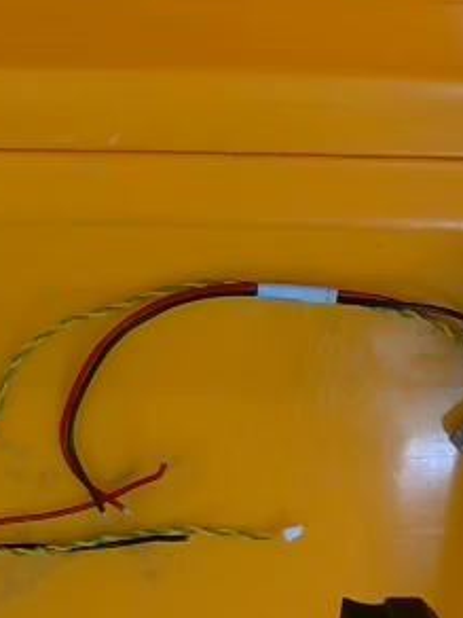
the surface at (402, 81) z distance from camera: 15.2 centimeters
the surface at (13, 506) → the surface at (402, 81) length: 18.7 centimeters
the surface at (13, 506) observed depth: 27.0 centimeters
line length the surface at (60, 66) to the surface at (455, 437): 18.7 centimeters
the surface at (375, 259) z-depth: 24.2 centimeters
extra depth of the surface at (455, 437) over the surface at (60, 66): 13.3 centimeters
